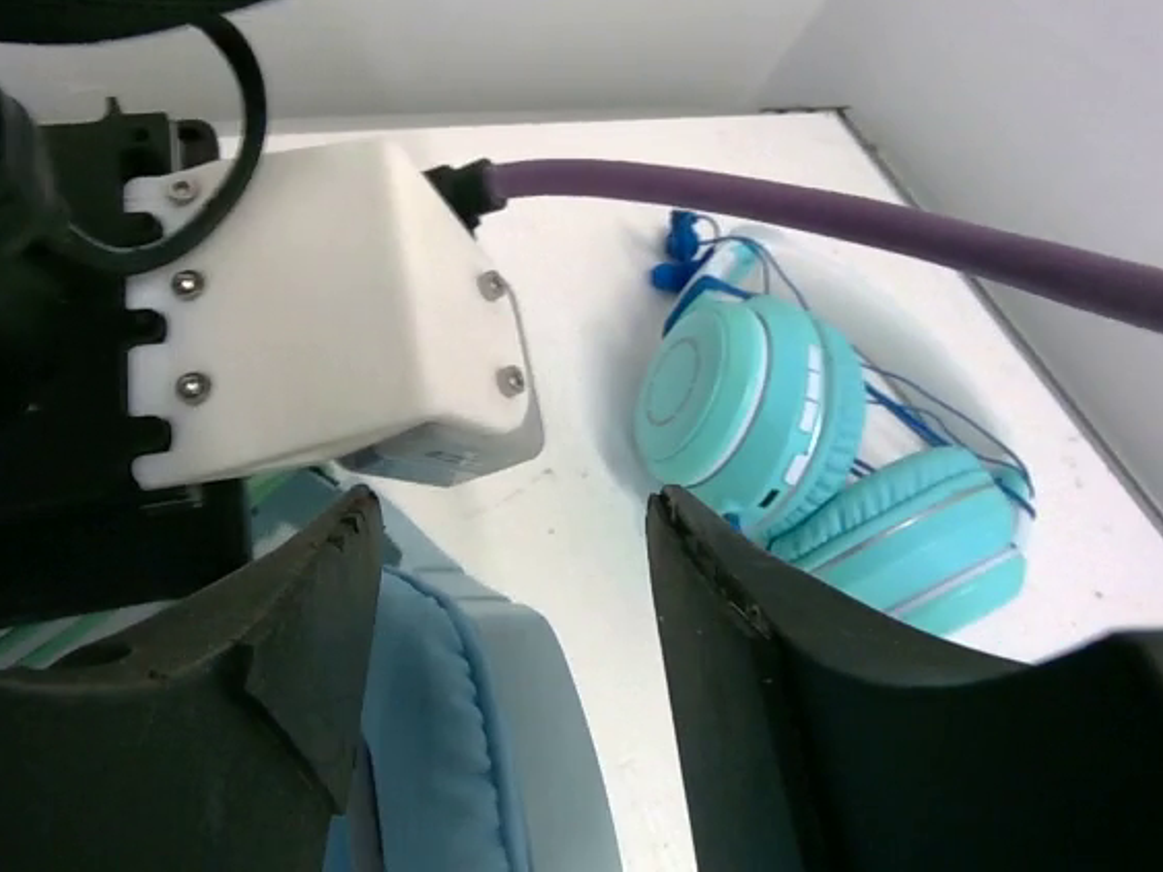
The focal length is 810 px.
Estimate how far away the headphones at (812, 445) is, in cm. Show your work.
Actual span: about 14.3 cm
Edge pixels: (666, 325), (1003, 603)
Apparent span = sqrt((1003 - 666)^2 + (603 - 325)^2) = 437 px
Distance from the camera = focal length * actual span / apparent span = 810 * 14.3 / 437 = 26.5 cm
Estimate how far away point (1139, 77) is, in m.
0.43
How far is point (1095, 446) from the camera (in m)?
0.43
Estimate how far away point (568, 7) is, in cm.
46.5
